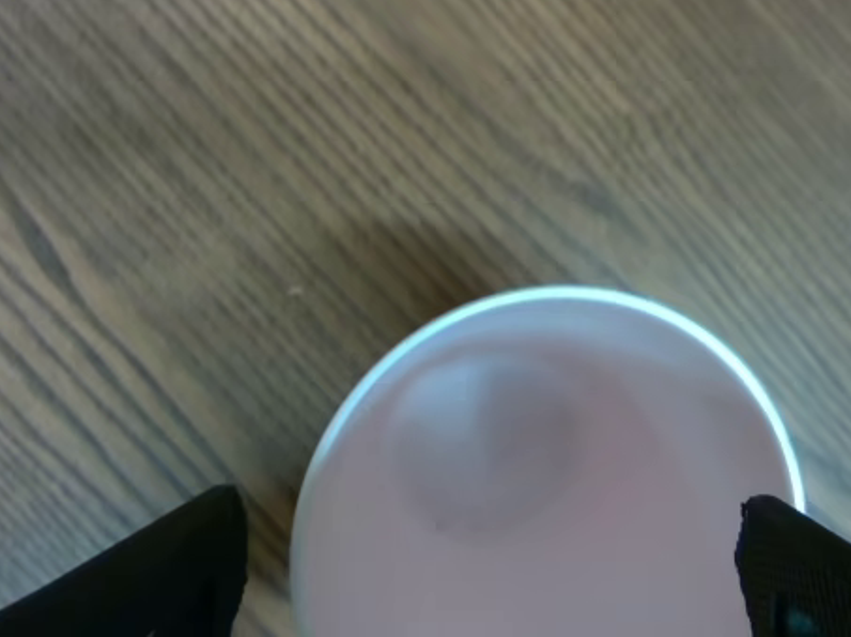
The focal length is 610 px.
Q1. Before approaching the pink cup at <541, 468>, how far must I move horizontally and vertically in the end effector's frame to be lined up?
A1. Right by 1.2 cm, down by 4.2 cm

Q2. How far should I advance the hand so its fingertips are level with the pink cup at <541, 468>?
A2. Approx. 5.9 cm

